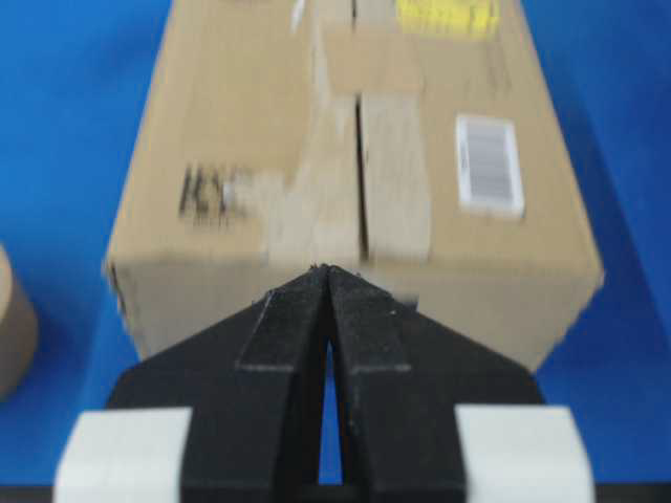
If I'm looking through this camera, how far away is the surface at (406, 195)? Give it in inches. 11.8
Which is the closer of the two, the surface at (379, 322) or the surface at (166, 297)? surface at (379, 322)
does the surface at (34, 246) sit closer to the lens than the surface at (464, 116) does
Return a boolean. false
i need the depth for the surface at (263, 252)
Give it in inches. 10.9
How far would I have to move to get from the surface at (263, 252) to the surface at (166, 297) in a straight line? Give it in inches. 1.9
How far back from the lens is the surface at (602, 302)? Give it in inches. 16.3
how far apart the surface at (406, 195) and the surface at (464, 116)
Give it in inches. 2.6
